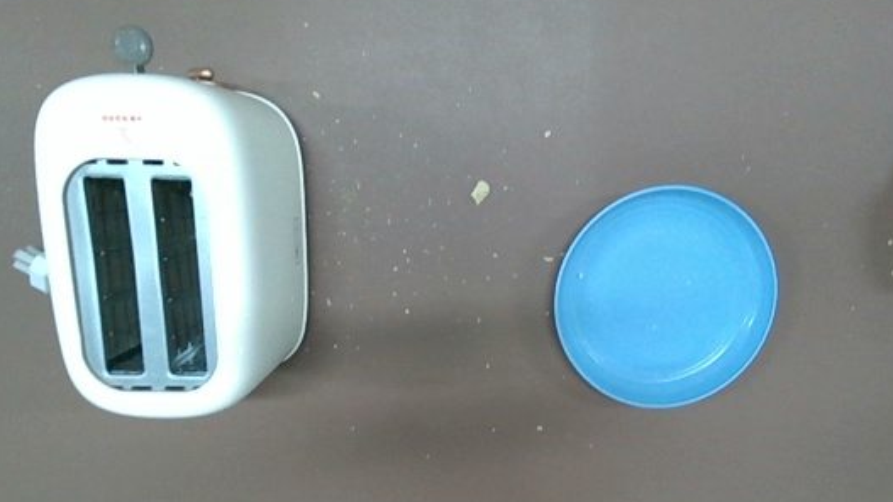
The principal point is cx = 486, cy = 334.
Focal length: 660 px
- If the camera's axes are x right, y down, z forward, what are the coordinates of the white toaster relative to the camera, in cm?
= -21.3, -4.5, 43.9
